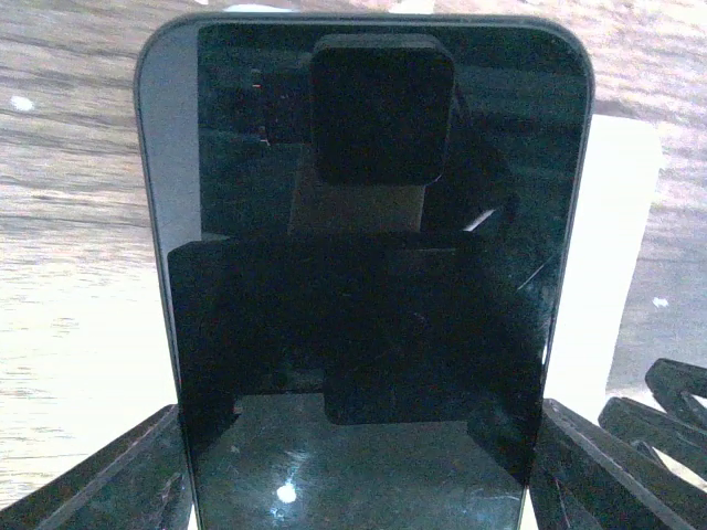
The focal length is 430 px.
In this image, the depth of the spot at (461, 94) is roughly 6.6 cm.
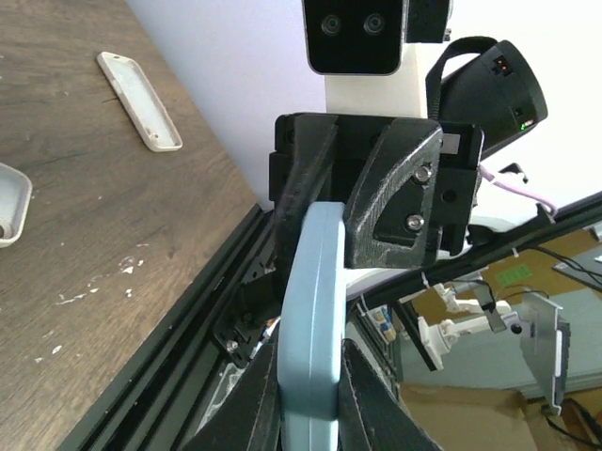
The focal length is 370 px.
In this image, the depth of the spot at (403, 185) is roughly 14.1 cm.
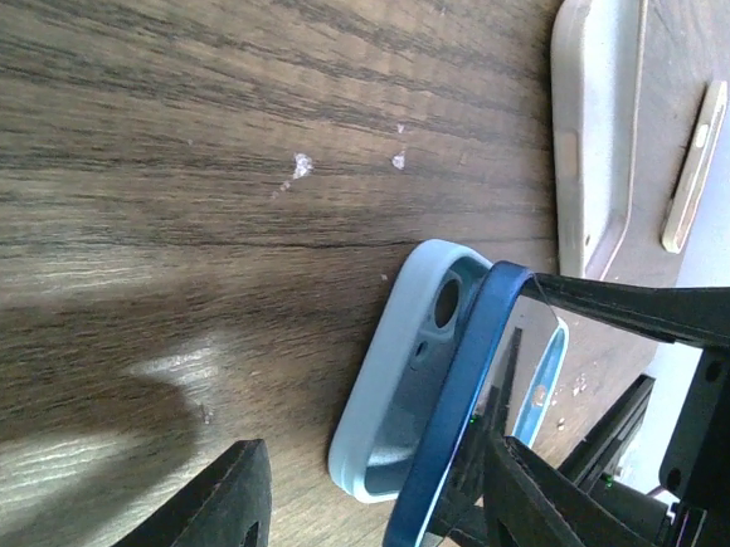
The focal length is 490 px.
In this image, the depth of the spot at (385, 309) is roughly 13.2 cm.
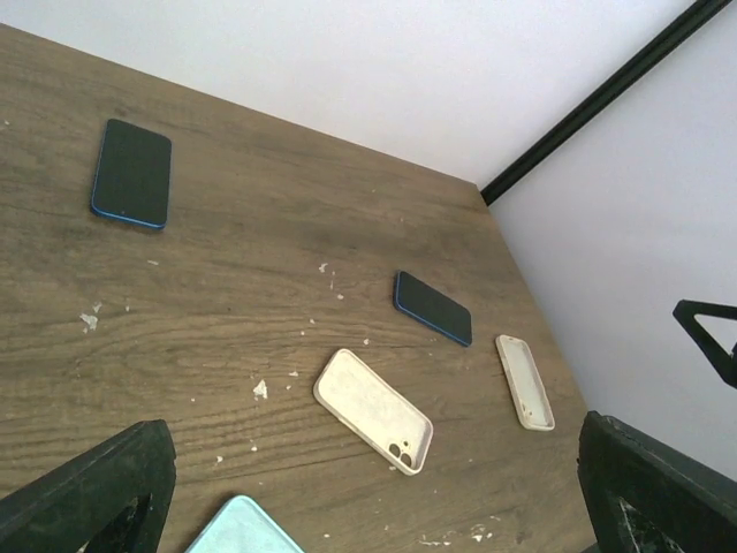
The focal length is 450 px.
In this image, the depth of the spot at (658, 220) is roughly 78.4 cm.
